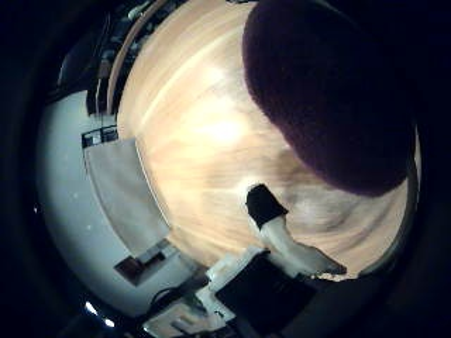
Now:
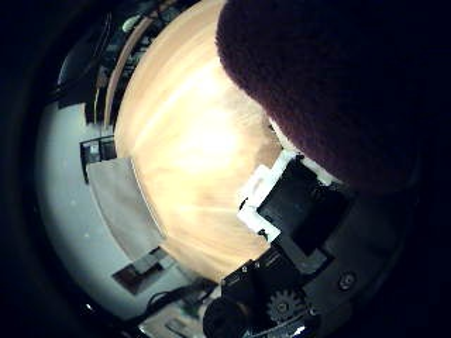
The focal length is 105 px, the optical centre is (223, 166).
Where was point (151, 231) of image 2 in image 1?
[156, 221]
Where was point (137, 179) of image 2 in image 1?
[141, 163]
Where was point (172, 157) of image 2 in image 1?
[188, 126]
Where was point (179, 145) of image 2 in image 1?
[199, 109]
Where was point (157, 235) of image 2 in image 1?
[162, 226]
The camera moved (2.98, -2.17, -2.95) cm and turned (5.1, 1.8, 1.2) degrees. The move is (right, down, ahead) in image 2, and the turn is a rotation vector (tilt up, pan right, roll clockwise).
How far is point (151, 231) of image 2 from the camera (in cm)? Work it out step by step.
In image 1: (156, 221)
Lens distortion: too large to triangulate
Depth ~ 26.7 cm
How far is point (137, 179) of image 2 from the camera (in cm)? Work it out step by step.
In image 1: (141, 163)
Lens distortion: too large to triangulate
Depth ~ 27.8 cm
